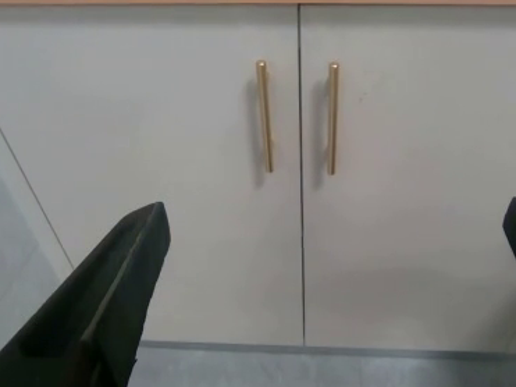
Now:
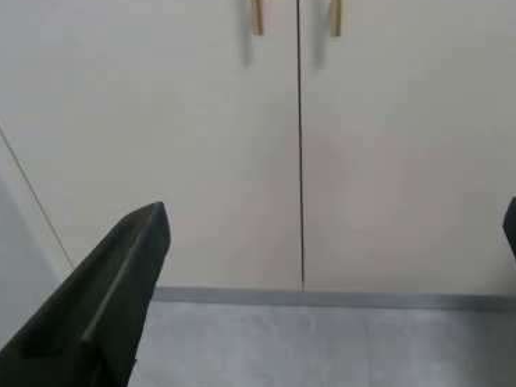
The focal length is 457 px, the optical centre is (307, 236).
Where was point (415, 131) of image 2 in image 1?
[397, 234]
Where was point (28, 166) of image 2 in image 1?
[72, 254]
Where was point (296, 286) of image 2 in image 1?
[298, 342]
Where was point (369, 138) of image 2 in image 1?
[359, 239]
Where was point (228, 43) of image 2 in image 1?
[244, 174]
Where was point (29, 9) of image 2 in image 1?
[83, 147]
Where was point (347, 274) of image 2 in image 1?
[342, 336]
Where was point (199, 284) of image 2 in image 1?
[214, 341]
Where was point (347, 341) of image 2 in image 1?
out of view
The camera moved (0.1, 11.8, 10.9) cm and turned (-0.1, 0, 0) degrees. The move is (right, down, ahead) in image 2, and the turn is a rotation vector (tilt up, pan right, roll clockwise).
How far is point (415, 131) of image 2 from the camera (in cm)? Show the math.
Match in image 1: (397, 234)
Lens distortion: small
Corrected for the turn = (397, 234) rotated by (0.1, 0, 0) degrees = (397, 233)
Parallax in y = 233 - 131 = 102 px
Pixels from centre = 233 - 236 = -3 px
Depth = (focal length · move down - pixels from centre · move ahead) / parallax = (457 · 11.8 - (-3) · 10.9) / 102 = (5392.6 - (-32.7)) / 102 = 5425.3 / 102 = 53.2 cm
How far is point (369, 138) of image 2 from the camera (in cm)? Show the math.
Match in image 1: (359, 239)
Lens distortion: small
Corrected for the turn = (359, 239) rotated by (0.1, 0, 0) degrees = (359, 238)
Parallax in y = 238 - 138 = 100 px
Pixels from centre = 238 - 236 = 2 px
Depth = (focal length · move down - pixels from centre · move ahead) / parallax = (457 · 11.8 - 2 · 10.9) / 100 = (5392.6 - 21.8) / 100 = 5370.8 / 100 = 53.7 cm
